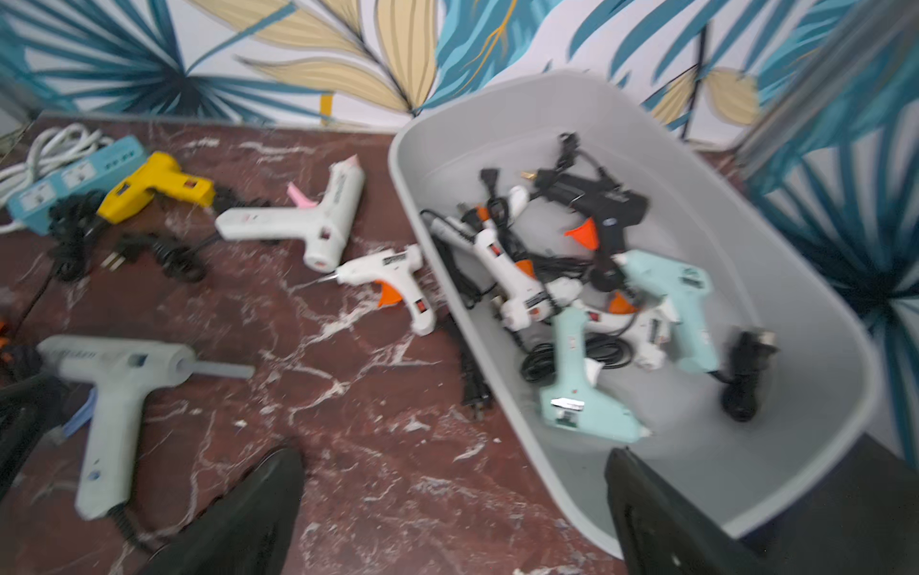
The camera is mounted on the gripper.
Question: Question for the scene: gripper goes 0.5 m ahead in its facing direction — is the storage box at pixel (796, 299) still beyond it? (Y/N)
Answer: N

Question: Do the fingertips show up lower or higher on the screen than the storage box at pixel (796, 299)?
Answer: lower

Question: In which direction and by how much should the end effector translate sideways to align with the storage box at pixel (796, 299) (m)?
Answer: right by 0.349 m

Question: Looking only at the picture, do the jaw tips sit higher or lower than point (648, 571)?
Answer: higher

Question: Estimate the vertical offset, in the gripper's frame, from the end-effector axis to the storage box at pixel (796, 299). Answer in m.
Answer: down by 0.073 m

